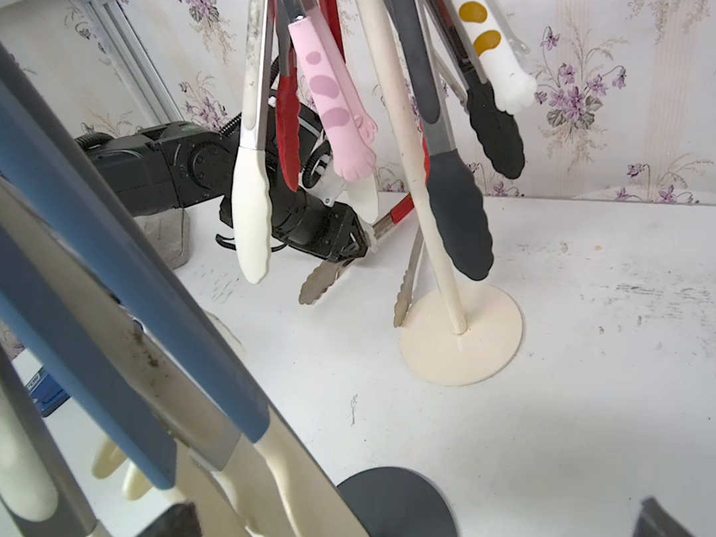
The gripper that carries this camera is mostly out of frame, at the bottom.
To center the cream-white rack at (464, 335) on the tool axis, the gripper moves 5.9 cm right and 19.0 cm down.
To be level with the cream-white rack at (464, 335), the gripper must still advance 35.5 cm.
